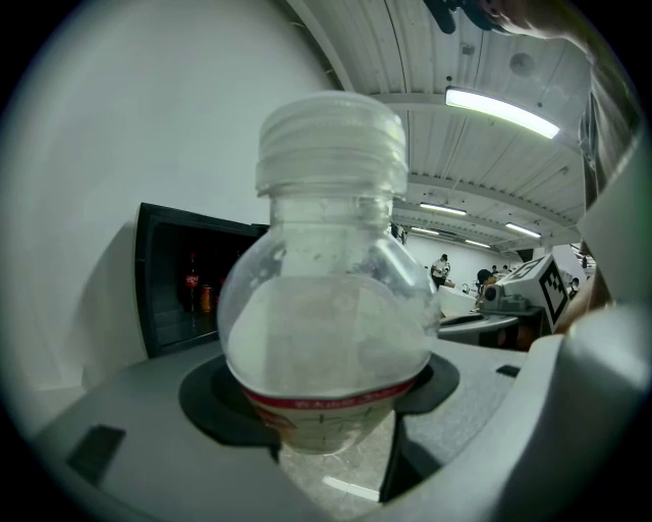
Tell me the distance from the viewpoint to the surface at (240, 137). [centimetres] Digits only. 63.1
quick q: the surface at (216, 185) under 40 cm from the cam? No.
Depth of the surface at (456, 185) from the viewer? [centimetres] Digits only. 241.0
